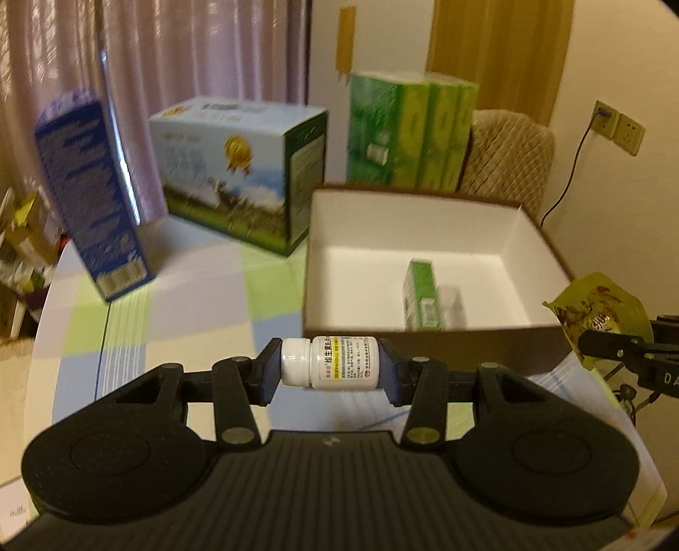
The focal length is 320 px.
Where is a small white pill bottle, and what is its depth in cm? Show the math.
Position in the image: (324, 362)
Opposite edges: (329, 389), (330, 336)
Span in the image = sqrt((330 - 329)^2 + (389 - 336)^2) = 53 px
Actual span ≈ 2.4 cm
Depth = focal length * actual span / span in the image = 320 * 2.4 / 53 = 14.5 cm
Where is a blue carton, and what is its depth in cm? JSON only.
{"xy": [111, 236], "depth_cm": 34.1}
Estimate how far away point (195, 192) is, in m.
0.475
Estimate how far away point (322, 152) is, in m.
0.460
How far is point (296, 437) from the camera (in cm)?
6.0
